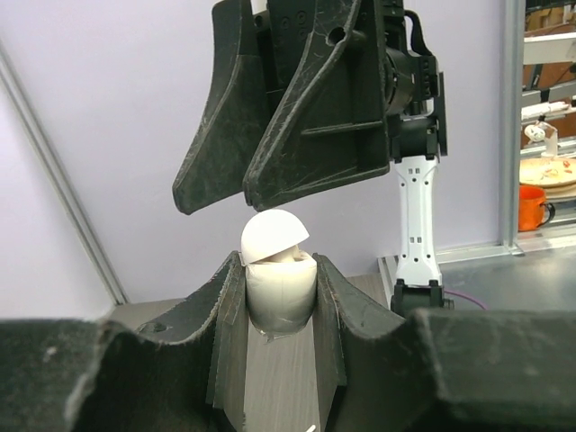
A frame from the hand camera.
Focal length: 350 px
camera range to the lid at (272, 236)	11.2 centimetres
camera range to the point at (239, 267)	12.2 centimetres
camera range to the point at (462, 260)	78.7 centimetres
